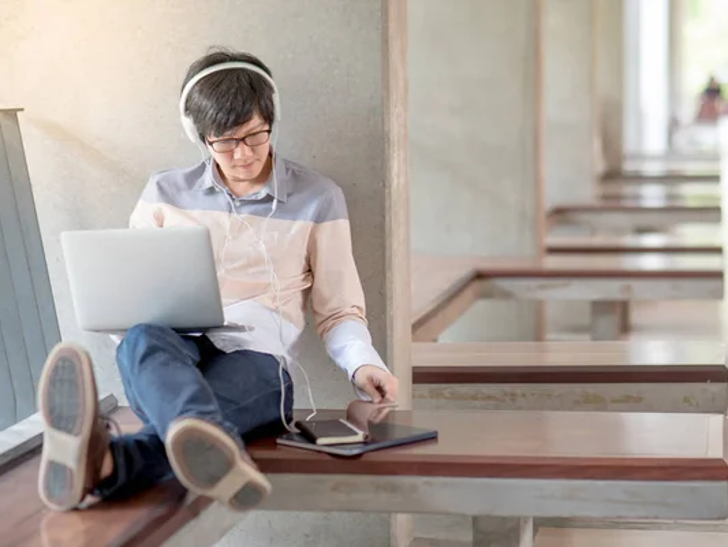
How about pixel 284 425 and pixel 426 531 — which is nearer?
pixel 284 425

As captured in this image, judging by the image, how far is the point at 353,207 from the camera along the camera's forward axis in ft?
11.5

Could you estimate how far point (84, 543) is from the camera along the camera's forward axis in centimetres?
241

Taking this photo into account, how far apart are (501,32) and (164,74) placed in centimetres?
372

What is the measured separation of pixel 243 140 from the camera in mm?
3095

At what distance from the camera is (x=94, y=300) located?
2974 mm

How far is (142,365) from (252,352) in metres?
0.36

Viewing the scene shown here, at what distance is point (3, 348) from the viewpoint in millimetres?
3315

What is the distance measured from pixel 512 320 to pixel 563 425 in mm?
4066

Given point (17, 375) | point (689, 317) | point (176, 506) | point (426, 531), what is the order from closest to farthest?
point (176, 506), point (17, 375), point (426, 531), point (689, 317)

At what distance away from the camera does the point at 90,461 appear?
2.58 m

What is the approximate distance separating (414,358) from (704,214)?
447 cm

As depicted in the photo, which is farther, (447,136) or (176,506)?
(447,136)

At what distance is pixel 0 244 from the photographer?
336cm

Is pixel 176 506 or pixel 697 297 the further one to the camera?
pixel 697 297

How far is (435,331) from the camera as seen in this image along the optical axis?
542 cm

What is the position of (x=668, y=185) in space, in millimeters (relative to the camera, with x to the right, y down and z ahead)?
(2382, -689, 11191)

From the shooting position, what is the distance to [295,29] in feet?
11.4

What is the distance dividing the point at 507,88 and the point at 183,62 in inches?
145

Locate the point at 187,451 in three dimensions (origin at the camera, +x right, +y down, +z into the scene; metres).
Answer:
(-0.31, 0.32, 2.54)

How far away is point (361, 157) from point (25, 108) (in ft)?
2.79

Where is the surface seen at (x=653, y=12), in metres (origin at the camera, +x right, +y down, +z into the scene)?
(4.41, -3.97, 21.82)

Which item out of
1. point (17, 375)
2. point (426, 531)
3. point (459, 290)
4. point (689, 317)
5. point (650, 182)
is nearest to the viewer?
point (17, 375)
